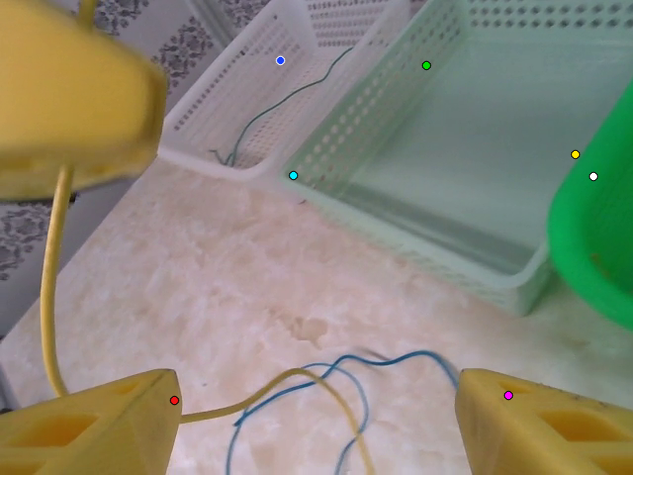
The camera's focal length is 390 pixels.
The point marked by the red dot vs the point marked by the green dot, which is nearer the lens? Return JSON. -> {"answer": "point marked by the red dot"}
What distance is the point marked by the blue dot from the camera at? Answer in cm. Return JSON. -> {"answer_cm": 63.1}
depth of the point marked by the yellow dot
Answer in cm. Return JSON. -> {"answer_cm": 34.5}
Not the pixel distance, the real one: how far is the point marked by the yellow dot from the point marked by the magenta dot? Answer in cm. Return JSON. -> {"answer_cm": 35.0}
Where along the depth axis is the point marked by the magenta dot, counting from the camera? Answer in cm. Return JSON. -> {"answer_cm": 7.5}
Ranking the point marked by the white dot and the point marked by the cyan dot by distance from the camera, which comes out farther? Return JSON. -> {"answer": "point marked by the cyan dot"}
